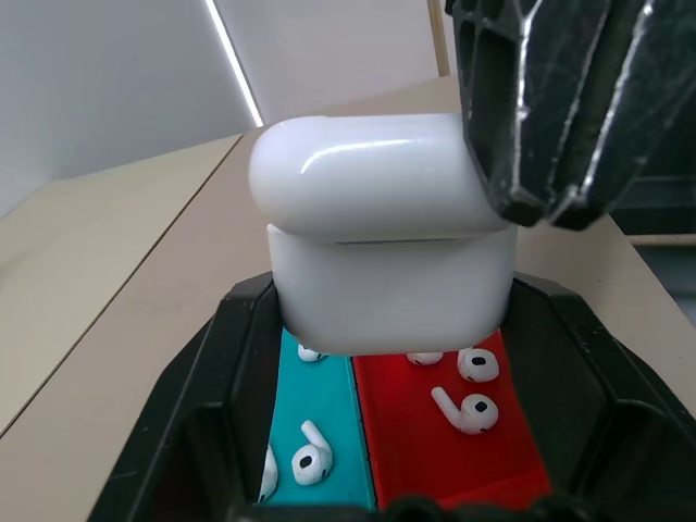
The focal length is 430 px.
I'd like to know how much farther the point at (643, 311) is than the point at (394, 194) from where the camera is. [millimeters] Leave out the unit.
136
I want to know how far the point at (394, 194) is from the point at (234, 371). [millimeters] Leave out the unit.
35
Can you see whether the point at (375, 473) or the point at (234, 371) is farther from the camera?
point at (375, 473)
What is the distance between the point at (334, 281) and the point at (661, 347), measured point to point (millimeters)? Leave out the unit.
175
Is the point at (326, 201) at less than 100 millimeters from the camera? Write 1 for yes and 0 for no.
1
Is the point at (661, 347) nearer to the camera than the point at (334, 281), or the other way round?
point at (334, 281)
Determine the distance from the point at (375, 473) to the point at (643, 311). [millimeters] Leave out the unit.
147
